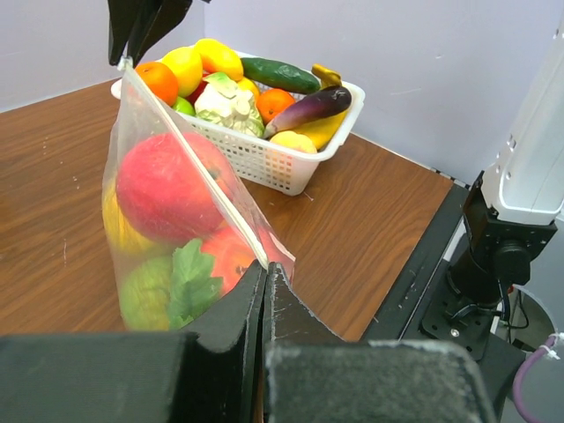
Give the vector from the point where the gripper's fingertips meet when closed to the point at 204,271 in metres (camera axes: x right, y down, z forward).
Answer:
(-0.031, 0.002, 0.011)

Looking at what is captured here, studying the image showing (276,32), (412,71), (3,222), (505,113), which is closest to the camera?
(3,222)

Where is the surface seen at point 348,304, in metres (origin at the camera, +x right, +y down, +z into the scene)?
(0.073, 0.108, 0.410)

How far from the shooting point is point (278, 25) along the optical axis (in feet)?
2.406

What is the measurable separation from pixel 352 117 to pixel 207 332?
1.616 ft

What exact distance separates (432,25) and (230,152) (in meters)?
0.399

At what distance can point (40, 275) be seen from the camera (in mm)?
384

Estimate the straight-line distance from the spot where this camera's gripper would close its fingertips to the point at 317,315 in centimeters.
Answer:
26.7

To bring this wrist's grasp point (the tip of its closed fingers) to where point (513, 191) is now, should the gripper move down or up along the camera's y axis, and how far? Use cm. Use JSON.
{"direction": "up", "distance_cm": 4.5}

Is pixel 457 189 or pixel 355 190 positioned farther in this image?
pixel 457 189

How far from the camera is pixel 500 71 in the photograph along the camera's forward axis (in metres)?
0.544

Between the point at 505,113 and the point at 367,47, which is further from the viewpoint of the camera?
the point at 367,47

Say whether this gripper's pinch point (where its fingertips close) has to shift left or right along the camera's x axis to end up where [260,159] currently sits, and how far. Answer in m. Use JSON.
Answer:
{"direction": "left", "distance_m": 0.030}

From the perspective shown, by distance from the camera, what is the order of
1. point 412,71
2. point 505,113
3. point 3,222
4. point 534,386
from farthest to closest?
point 412,71 > point 505,113 > point 3,222 > point 534,386

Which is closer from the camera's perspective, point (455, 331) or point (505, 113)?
point (455, 331)

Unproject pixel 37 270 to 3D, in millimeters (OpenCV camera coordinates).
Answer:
(-286, 64, 389)

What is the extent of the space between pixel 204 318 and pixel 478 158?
26.73 inches

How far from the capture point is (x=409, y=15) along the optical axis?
0.578 meters

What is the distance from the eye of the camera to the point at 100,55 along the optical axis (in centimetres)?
68.4

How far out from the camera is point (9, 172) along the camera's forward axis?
1.625 feet

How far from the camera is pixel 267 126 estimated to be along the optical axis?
0.597 meters

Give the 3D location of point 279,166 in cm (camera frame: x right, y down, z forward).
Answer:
(-1.1, -6.8, 48.2)

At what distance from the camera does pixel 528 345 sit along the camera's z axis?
39.6 centimetres

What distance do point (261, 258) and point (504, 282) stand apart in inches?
12.92

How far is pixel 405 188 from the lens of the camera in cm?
59.1

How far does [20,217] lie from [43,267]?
98 mm

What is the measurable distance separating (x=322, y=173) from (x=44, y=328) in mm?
434
